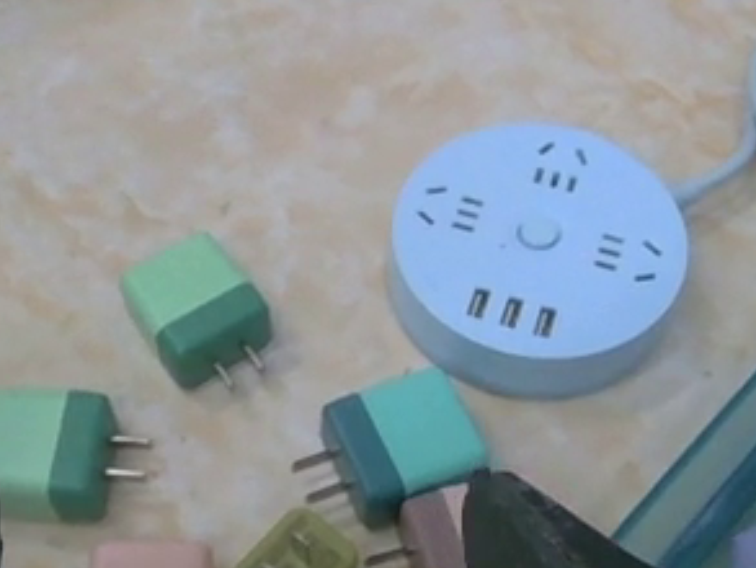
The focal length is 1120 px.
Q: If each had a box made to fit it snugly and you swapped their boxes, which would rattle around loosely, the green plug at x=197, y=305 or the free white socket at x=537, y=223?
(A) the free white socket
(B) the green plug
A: B
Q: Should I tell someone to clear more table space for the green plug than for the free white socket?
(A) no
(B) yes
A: A
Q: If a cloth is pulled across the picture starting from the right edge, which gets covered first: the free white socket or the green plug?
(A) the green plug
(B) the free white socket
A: B
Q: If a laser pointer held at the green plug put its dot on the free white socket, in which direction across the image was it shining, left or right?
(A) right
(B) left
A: A
